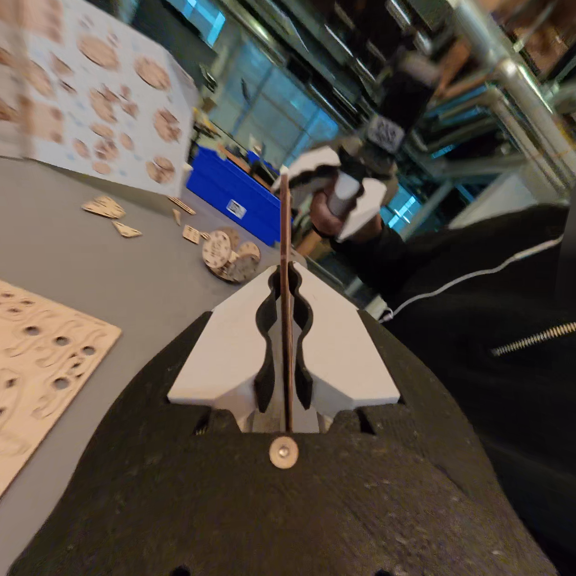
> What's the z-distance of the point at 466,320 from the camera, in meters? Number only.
0.28
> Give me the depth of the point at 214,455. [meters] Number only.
0.05
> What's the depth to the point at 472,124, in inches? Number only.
115
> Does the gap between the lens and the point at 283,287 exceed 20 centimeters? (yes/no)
No
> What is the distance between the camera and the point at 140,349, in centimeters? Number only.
19
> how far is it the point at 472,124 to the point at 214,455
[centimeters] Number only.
417
